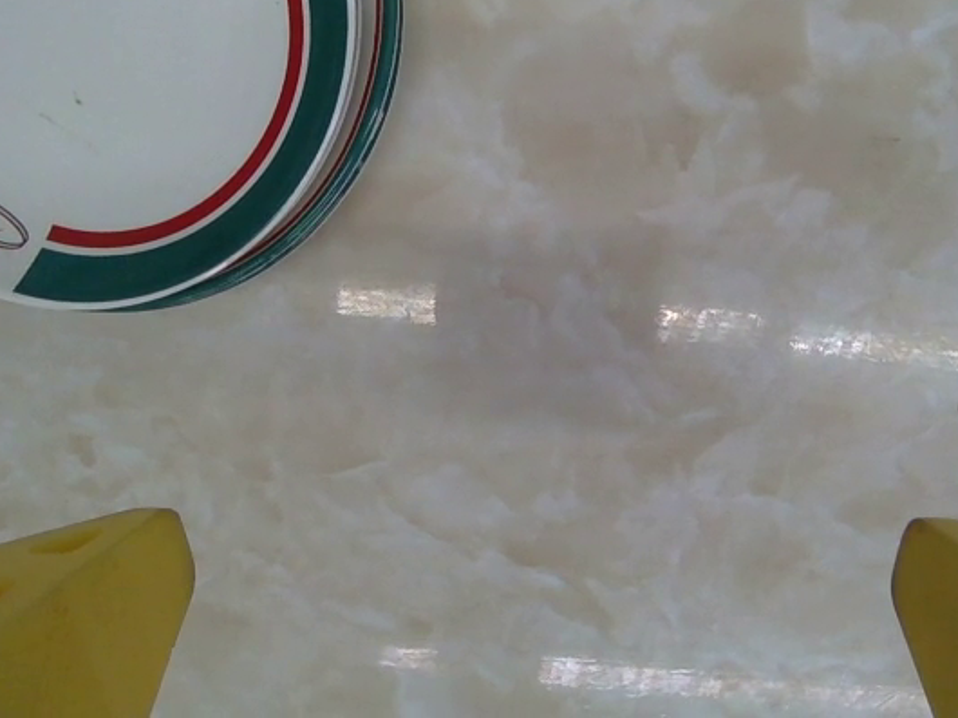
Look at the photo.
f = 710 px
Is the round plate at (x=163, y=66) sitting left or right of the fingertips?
left

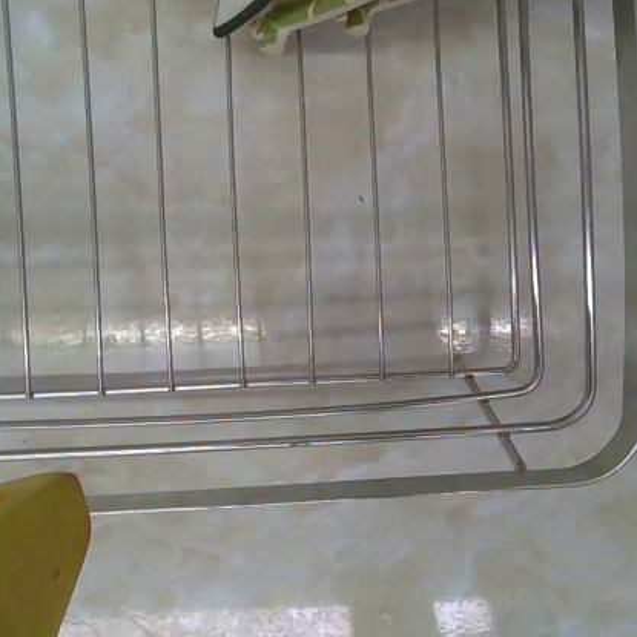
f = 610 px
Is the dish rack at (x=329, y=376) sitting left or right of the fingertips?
left

